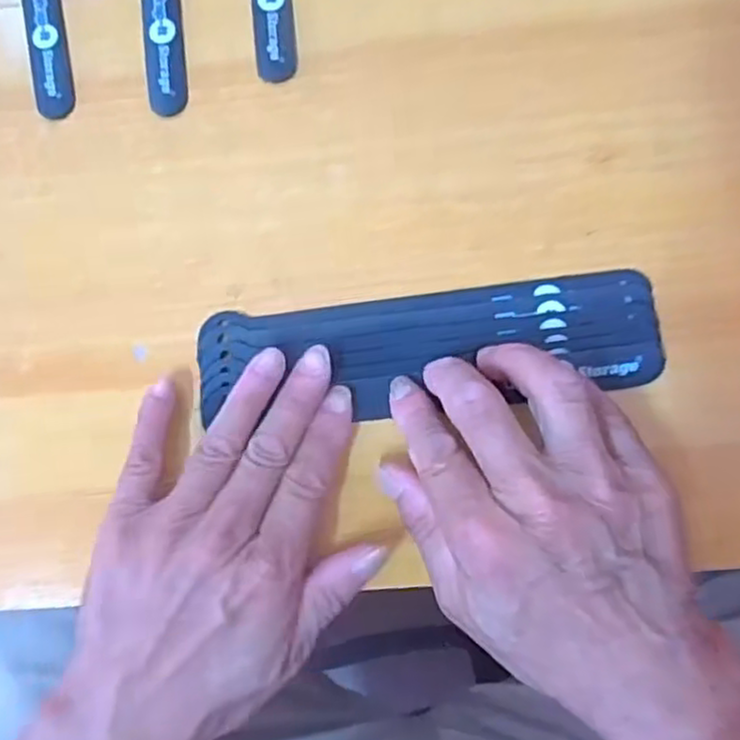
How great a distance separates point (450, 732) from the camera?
418 mm

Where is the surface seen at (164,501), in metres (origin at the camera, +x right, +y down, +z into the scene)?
(-0.088, 0.056, 0.293)

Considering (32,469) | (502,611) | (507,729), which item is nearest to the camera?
(502,611)

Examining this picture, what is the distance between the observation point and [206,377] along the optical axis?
0.321 metres

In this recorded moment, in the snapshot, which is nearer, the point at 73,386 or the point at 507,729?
the point at 73,386

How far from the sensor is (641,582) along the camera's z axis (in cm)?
27.3

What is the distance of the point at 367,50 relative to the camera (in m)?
0.346

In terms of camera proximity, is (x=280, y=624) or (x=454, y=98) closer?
(x=280, y=624)

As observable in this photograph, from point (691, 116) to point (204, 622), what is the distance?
31.3cm

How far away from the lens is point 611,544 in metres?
0.269

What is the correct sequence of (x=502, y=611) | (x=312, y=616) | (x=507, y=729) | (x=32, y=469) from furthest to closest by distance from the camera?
(x=507, y=729) → (x=32, y=469) → (x=312, y=616) → (x=502, y=611)

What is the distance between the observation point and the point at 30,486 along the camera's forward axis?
12.83 inches

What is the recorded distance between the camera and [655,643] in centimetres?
26.9

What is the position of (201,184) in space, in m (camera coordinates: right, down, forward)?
(-0.083, -0.090, 0.340)

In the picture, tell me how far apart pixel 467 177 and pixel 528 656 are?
207 millimetres

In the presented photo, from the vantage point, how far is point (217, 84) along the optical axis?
0.344 metres

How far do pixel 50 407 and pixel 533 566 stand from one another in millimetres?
225

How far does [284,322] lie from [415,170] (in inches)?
3.70

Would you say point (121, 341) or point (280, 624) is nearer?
point (280, 624)

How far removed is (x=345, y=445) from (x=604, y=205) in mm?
162

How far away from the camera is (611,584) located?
0.268 meters

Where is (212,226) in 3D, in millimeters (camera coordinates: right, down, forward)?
(-77, -69, 336)

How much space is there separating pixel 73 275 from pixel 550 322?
0.224 meters
